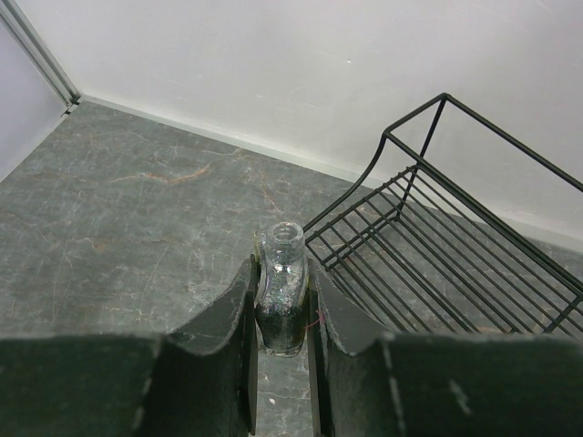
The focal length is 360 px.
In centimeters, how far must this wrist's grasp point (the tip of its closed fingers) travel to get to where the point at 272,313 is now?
3.8

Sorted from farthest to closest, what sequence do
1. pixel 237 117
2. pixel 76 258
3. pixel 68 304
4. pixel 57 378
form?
1. pixel 237 117
2. pixel 76 258
3. pixel 68 304
4. pixel 57 378

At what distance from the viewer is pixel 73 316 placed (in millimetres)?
504

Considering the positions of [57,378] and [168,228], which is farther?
[168,228]

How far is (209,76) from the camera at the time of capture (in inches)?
22.58

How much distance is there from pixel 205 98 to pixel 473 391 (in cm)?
65.4

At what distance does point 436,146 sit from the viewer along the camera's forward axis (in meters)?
0.51

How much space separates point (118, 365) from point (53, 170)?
749mm

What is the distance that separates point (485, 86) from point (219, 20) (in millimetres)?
352

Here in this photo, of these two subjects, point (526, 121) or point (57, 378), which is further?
point (526, 121)

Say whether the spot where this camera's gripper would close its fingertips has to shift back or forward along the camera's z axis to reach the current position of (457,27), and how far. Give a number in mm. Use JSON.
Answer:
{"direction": "forward", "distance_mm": 224}

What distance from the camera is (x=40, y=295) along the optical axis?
523 mm

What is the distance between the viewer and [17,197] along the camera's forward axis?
61.9 cm

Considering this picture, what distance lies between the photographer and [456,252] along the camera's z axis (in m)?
0.52

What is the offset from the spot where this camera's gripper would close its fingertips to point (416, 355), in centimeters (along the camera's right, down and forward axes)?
(1.5, -0.6, -11.1)

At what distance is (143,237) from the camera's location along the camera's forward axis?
0.56m

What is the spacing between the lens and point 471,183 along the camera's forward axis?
0.54m

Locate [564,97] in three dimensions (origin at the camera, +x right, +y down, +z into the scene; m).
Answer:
(0.302, -0.133, 0.387)

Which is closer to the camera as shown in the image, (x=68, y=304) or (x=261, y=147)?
(x=68, y=304)

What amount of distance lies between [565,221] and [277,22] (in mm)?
500

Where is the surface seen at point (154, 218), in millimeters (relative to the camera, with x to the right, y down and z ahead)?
(-222, -2, 581)

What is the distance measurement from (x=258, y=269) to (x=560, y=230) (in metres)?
0.58

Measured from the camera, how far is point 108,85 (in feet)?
2.30

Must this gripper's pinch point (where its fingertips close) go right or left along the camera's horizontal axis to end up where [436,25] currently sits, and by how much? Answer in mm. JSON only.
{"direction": "right", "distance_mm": 160}

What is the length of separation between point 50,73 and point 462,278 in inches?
33.36

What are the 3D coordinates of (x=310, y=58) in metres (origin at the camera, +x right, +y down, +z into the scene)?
(0.027, -0.215, 0.476)

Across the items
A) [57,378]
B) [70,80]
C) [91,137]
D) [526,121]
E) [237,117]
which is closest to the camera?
[57,378]
